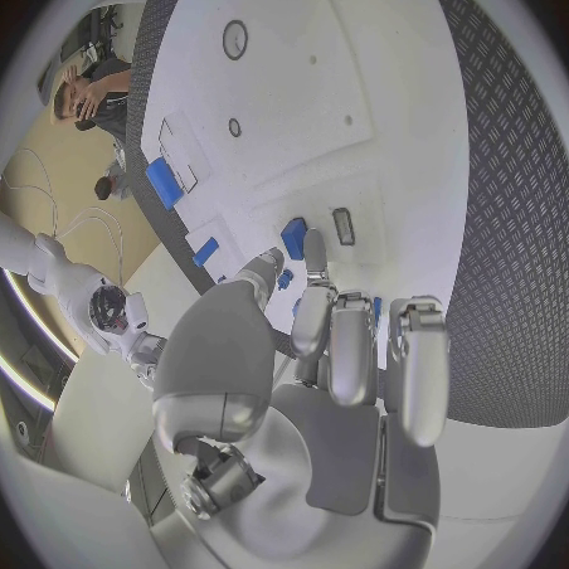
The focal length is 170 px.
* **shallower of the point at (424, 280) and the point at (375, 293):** The point at (424, 280).
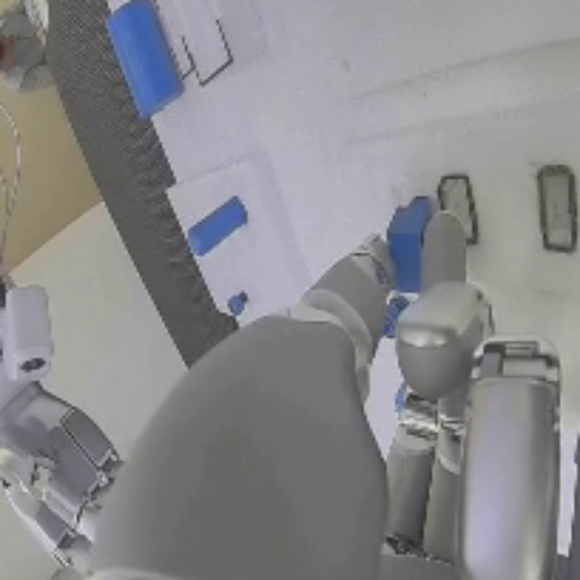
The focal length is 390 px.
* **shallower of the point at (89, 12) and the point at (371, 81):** The point at (371, 81).
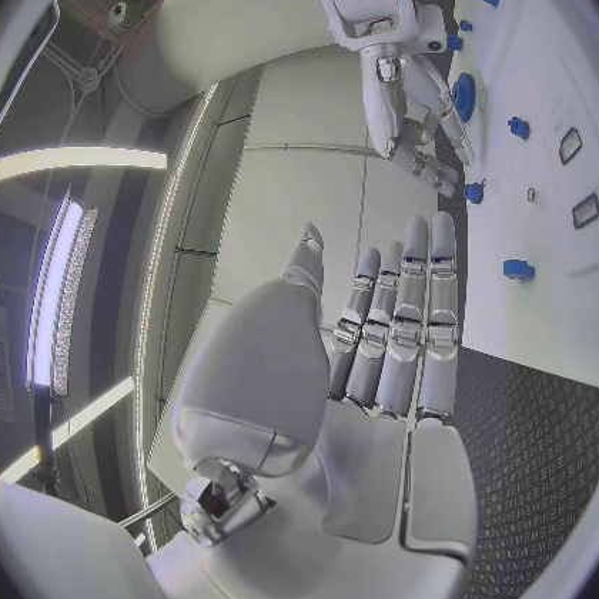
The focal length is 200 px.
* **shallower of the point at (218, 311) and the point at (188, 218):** The point at (218, 311).
